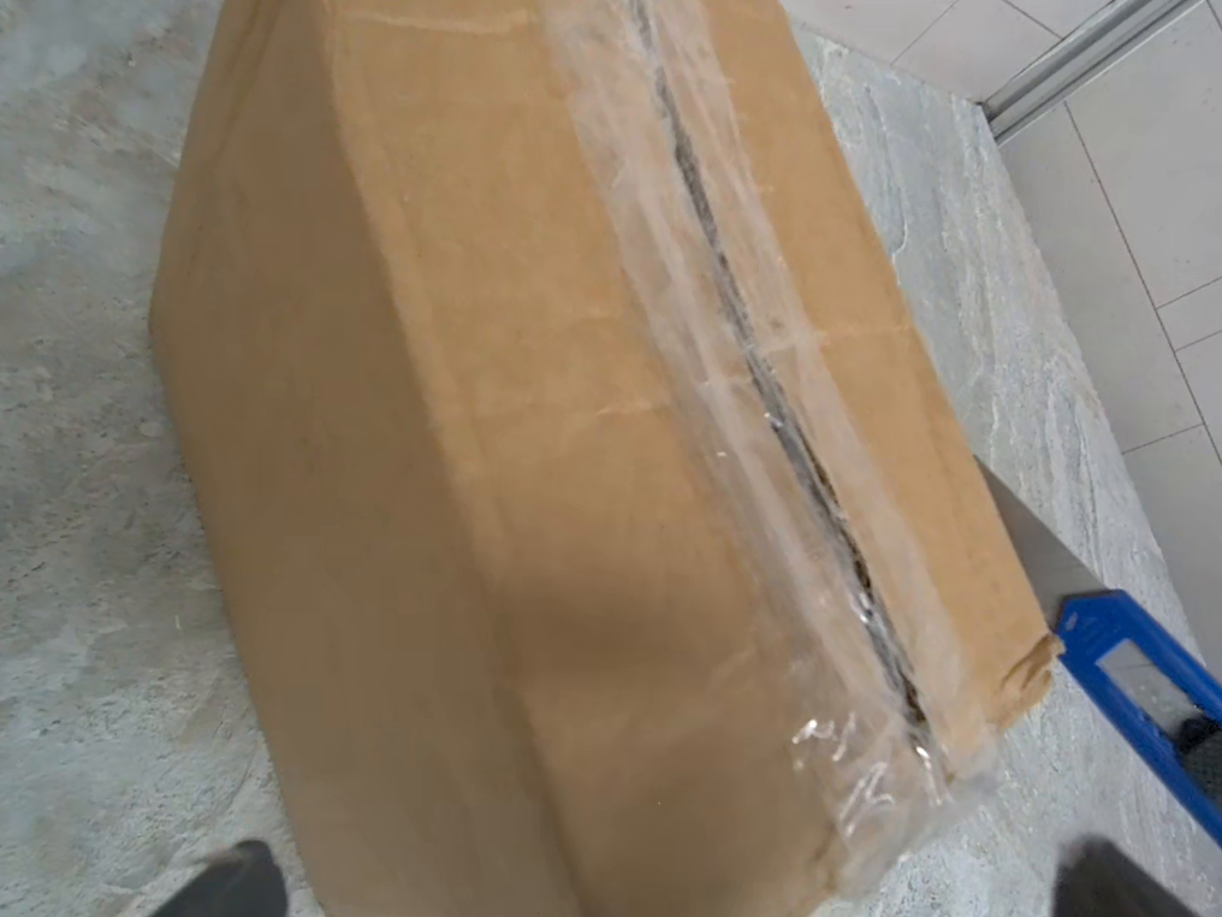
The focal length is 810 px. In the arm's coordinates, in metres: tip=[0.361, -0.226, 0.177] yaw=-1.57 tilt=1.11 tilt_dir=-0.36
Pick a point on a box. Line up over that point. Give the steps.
Box: pixel (638, 625)
Spot straight below the gripper: (625, 888)
Offset right in the picture: about 0.000 m
Offset up in the picture: about 0.030 m
Picture right, in the arm's axes = (cos(yaw), sin(yaw)) = (cos(-1.57), sin(-1.57)) = (0.001, -1.000)
Picture up, in the arm's axes = (-sin(yaw), cos(yaw)) = (1.000, 0.001)
Move = offset right * picture right + offset up * picture up = 0.000 * (0.001, -1.000) + 0.030 * (1.000, 0.001) = (0.030, 0.000) m
Goal = tip + move = (0.361, -0.226) + (0.030, 0.000) = (0.391, -0.226) m
Length of the move = sqrt(0.030^2 + 0.000^2) = 0.030 m
Lined up before moving (within 0.02 m)? 0.030 >= 0.02, so no
